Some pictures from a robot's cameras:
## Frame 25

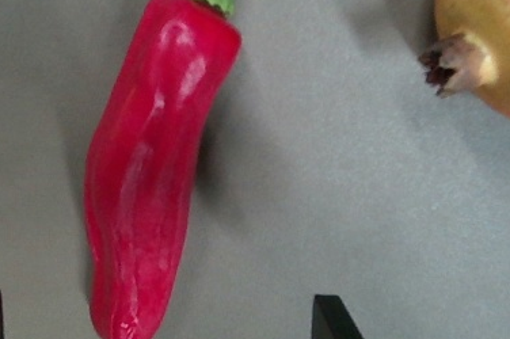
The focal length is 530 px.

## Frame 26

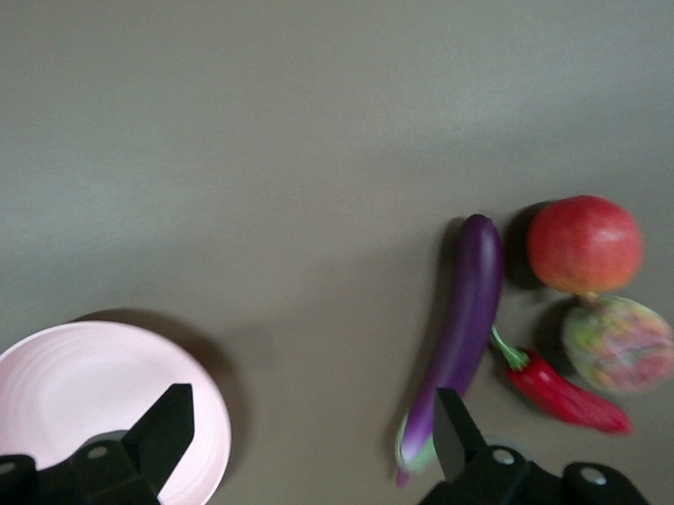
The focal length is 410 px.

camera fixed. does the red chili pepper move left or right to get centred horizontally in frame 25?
right
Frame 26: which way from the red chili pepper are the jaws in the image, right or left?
left
